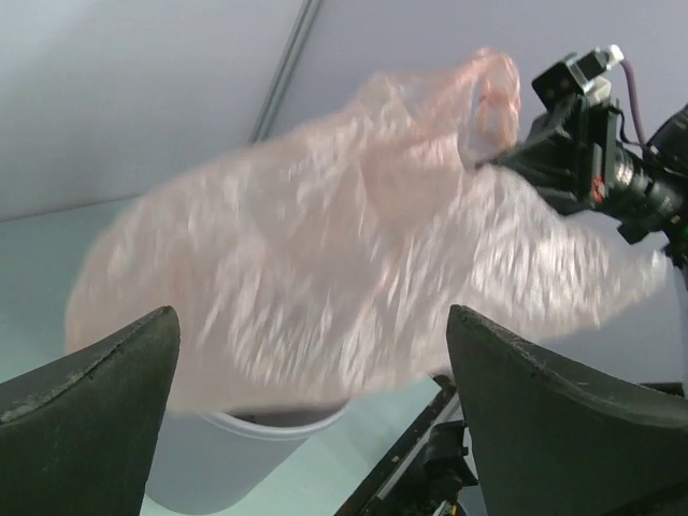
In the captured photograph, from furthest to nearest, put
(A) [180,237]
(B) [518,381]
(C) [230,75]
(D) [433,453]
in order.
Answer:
(C) [230,75]
(D) [433,453]
(A) [180,237]
(B) [518,381]

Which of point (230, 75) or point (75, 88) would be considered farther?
point (230, 75)

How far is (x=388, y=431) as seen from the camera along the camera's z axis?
0.810 metres

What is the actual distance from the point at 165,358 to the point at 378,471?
0.697m

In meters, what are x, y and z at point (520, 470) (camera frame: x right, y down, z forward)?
(0.037, 0.045, 0.098)

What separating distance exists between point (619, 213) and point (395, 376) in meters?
0.290

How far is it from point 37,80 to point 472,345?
75.1cm

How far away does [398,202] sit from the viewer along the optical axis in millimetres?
295

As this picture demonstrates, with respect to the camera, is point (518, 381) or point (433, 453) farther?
point (433, 453)

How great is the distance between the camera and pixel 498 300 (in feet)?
0.899

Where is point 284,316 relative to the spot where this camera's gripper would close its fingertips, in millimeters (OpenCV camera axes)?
(-22, 13, 98)

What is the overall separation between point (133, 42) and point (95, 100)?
113mm

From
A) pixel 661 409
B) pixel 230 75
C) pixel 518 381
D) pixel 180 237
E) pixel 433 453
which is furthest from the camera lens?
pixel 230 75

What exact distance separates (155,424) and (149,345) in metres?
0.023

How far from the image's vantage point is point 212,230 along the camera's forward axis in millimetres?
261

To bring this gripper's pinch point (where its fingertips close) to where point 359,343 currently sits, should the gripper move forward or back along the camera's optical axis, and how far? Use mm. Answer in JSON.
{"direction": "forward", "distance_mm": 102}

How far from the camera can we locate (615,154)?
1.261 ft

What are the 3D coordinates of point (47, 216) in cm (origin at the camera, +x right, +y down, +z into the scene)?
(-52.9, -7.4, 78.9)

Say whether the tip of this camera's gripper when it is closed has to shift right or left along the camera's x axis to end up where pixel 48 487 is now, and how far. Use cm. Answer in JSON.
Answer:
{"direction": "left", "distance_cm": 3.9}

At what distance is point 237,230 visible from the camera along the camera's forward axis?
0.265 m

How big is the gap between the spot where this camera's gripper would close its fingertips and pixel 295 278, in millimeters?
111

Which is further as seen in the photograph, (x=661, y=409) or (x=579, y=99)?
(x=579, y=99)

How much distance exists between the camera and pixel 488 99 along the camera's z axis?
0.383 m

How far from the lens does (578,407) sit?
0.252 ft

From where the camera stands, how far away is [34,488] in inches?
2.75

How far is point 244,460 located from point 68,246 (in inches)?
21.11

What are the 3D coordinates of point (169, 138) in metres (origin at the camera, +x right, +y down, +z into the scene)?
(-0.352, -0.240, 0.907)
